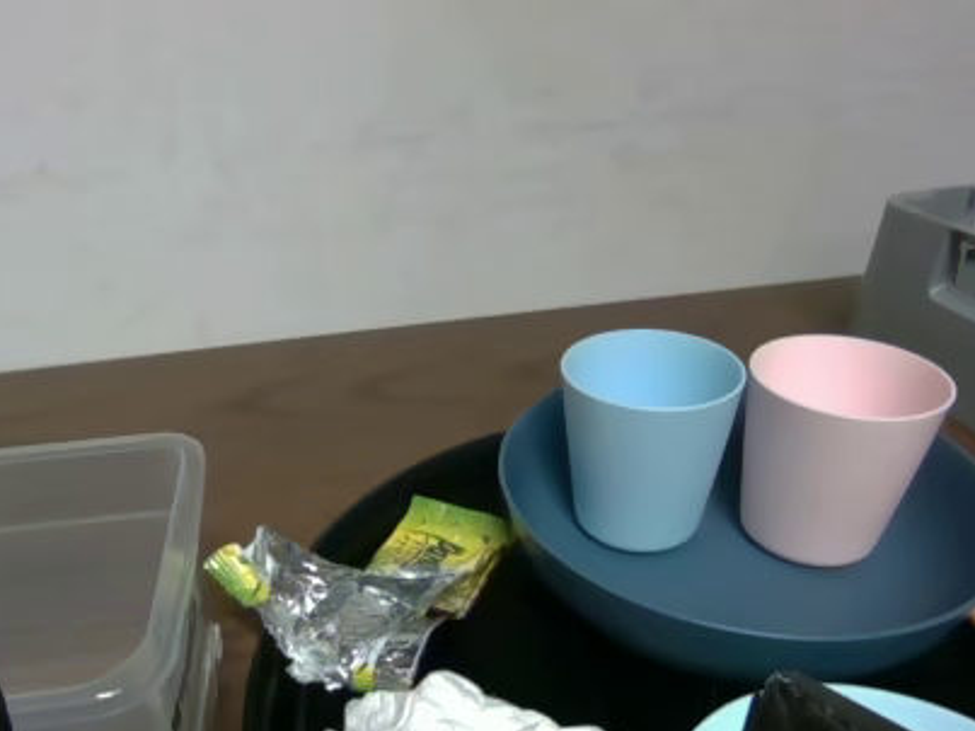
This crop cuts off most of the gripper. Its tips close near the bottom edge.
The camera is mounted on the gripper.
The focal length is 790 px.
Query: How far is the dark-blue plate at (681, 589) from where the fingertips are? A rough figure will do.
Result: 0.28 m away.
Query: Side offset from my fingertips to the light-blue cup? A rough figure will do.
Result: 0.12 m right, approximately.
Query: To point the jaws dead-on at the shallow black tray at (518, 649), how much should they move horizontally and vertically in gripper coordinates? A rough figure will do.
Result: The gripper should go 0.06 m right and 0.15 m down.
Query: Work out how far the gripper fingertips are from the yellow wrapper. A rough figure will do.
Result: About 0.28 m from the yellow wrapper.
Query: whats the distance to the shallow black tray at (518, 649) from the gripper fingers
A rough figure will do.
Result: Close to 0.24 m.
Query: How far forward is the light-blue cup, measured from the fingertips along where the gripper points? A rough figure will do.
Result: 0.26 m more.
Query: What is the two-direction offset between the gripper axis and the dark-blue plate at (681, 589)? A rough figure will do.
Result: In the end effector's frame, pointing the fingers straight at the dark-blue plate at (681, 589) calls for a shift of 0.13 m right and 0.14 m down.
